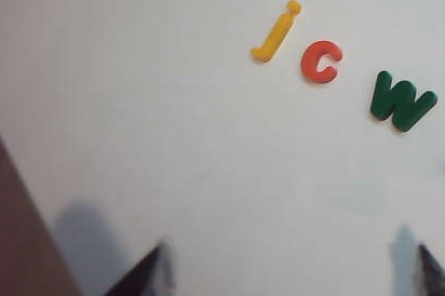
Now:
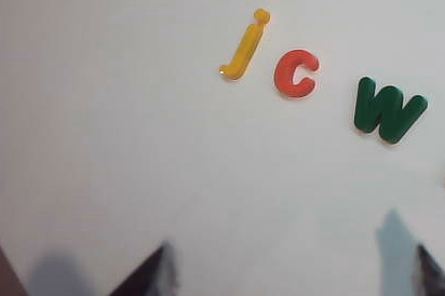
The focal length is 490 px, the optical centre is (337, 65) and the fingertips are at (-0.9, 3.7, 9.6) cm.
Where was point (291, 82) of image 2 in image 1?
[316, 70]
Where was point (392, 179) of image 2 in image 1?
[400, 165]
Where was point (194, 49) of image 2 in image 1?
[228, 31]
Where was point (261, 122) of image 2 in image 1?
[286, 103]
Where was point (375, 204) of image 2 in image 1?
[382, 186]
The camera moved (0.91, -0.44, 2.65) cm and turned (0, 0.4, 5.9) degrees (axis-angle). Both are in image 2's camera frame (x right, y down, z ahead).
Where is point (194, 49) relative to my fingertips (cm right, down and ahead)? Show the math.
Same point in image 1: (228, 31)
Lens distortion: small
Corrected for the turn = (228, 31) rotated by (0, -0.4, -5.9) degrees = (221, 43)
Parallax in x = 221 − 194 = 27 px
Pixels from centre = 221 − 337 = -116 px
Depth = (focal length × move right − pixels from centre × move ahead) ÷ parallax = (490 × 0.91 − (-116) × 2.65) ÷ 27 = (445.9 − (-307.4)) ÷ 27 = 753.3 ÷ 27 = 27.9 cm
Right of the camera = (x − centre x) × depth ÷ focal length = (194 − 337) × 27.9 ÷ 490 = -8.1 cm
Down from the camera = (y − centre y) × depth ÷ focal length = (49 − 65) × 27.9 ÷ 490 = -0.9 cm
From the fingertips = (right, down, depth) − fingertips = (-8.1, -0.9, 27.9) − (-0.9, 3.7, 9.6) = (-7.2, -4.6, 18.3) cm
Between the fingers? no
